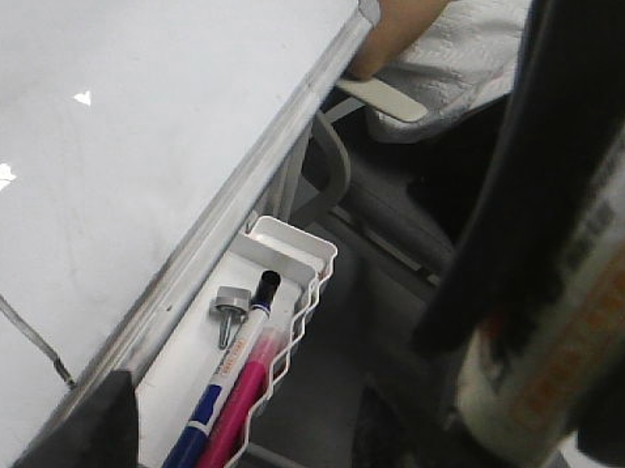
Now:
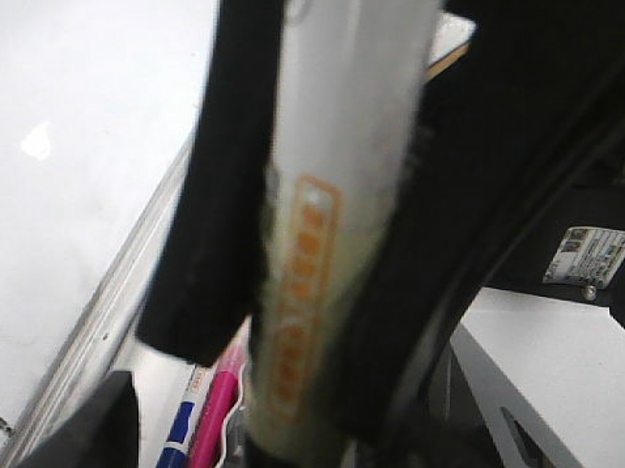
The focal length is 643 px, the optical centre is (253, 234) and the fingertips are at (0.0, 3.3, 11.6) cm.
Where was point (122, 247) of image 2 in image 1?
[194, 224]
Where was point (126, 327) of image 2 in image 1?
[187, 302]
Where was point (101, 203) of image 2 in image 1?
[181, 178]
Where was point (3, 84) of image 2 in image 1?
[111, 46]
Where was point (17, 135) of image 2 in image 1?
[117, 99]
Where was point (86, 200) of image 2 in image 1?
[168, 173]
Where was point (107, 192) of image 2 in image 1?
[188, 169]
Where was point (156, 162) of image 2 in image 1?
[235, 148]
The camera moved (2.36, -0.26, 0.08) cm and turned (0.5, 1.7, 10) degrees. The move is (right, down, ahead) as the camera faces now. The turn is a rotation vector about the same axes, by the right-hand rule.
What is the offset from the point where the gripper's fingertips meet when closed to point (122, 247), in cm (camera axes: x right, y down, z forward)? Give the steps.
Same point in image 1: (194, 224)
Lens distortion: small
Corrected for the turn = (194, 224) rotated by (-0.5, -1.7, -10) degrees = (174, 242)
Parallax in x = 174 - 122 = 52 px
Pixels from centre = 174 - 253 = -79 px
Depth = (focal length × move right - pixels from centre × move ahead) / parallax = (643 × 2.36 - (-79) × 0.08) / 52 = (1517.48 - (-6.32)) / 52 = 1523.8 / 52 = 29.3 cm
Right of the camera = (x - centre x) × depth / focal length = (122 - 253) × 29.3 / 643 = -6.0 cm
Down from the camera = (y - centre y) × depth / focal length = (247 - 234) × 29.3 / 643 = 0.6 cm
Offset = (right, down, depth) - fingertips = (-6.0, 0.6, 29.3) - (0.0, 3.3, 11.6) = (-6.0, -2.7, 17.7) cm
Would the fingertips close on that exact spot? no
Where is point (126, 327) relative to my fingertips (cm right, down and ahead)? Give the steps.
Same point in image 1: (187, 302)
Lens distortion: small
Corrected for the turn = (187, 302) rotated by (-0.5, -1.7, -10) degrees = (181, 320)
Parallax in x = 181 - 126 = 55 px
Pixels from centre = 181 - 253 = -72 px
Depth = (focal length × move right - pixels from centre × move ahead) / parallax = (643 × 2.36 - (-72) × 0.08) / 55 = (1517.48 - (-5.76)) / 55 = 1523.24 / 55 = 27.7 cm
Right of the camera = (x - centre x) × depth / focal length = (126 - 253) × 27.7 / 643 = -5.5 cm
Down from the camera = (y - centre y) × depth / focal length = (327 - 234) × 27.7 / 643 = 4.0 cm
Offset = (right, down, depth) - fingertips = (-5.5, 4.0, 27.7) - (0.0, 3.3, 11.6) = (-5.5, 0.7, 16.1) cm
Would the fingertips close on that exact spot? no
